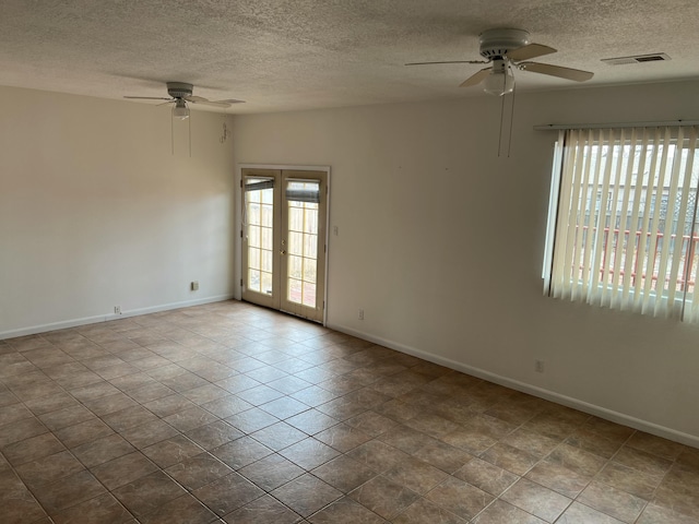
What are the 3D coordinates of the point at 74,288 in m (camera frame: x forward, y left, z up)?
(6.09, 3.27, -0.32)

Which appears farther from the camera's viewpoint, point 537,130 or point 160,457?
point 537,130

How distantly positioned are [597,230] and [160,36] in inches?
139

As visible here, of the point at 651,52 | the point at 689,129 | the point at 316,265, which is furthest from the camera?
the point at 316,265

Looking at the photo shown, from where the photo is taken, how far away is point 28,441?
3.60 metres

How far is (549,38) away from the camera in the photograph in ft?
9.31

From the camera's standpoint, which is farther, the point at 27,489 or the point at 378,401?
the point at 378,401

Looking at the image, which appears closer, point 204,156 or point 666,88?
point 666,88

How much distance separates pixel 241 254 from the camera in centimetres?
770

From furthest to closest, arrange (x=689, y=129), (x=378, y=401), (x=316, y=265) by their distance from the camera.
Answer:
1. (x=316, y=265)
2. (x=378, y=401)
3. (x=689, y=129)

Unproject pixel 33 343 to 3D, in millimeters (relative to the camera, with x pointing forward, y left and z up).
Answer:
(5543, 3433, -883)

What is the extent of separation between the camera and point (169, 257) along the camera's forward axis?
693 centimetres

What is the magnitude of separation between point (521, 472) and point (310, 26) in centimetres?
311

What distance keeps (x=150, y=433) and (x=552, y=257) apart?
3.59 metres

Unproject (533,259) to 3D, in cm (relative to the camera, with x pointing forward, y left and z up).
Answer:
(462, -166, 2)

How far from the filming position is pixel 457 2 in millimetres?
2287

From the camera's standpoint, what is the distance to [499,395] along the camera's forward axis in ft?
15.4

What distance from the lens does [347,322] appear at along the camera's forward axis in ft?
20.7

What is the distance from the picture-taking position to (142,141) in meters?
6.44

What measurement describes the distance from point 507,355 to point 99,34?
4.18 meters

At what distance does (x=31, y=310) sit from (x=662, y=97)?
652cm

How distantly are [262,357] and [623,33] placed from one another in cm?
422

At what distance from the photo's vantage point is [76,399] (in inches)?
168
